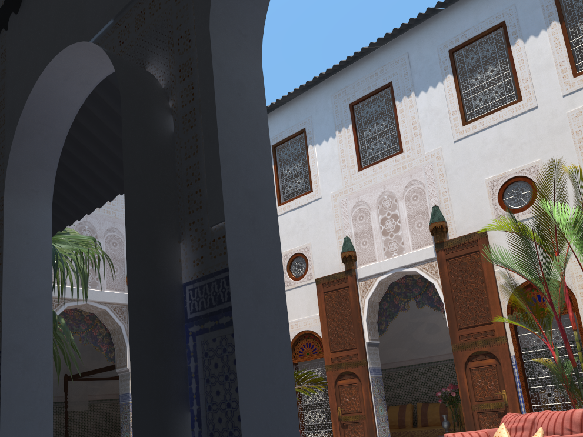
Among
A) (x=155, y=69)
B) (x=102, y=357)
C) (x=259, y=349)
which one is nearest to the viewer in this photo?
(x=259, y=349)

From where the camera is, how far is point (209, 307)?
1133 millimetres

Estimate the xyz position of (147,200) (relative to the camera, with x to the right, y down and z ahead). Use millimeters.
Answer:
(-332, -39, 1216)

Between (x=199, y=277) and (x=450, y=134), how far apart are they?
536 centimetres

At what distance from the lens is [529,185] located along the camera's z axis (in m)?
7.60

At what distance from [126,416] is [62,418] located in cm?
269

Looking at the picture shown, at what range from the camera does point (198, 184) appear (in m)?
1.25

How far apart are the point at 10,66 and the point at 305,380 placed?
437 centimetres

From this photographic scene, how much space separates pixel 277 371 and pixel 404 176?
561 cm

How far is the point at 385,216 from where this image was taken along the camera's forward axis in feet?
20.8

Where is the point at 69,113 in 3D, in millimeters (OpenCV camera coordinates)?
(-708, -328, 1722)

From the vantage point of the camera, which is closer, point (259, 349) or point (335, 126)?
point (259, 349)

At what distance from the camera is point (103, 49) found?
1.37m

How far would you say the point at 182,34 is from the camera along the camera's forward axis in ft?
4.63

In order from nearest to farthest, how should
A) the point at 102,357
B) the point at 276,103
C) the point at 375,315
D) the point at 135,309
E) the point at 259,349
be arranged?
1. the point at 259,349
2. the point at 135,309
3. the point at 375,315
4. the point at 276,103
5. the point at 102,357

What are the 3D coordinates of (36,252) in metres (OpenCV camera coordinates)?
(-0.81, 0.11, 1.64)

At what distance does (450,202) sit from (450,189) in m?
0.15

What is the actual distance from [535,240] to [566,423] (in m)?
1.39

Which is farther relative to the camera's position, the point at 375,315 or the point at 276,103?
the point at 276,103

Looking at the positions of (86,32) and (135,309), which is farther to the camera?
(86,32)

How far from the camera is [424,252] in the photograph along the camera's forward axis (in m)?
5.87

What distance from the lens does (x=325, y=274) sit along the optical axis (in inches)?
265

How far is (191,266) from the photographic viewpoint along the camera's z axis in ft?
3.95
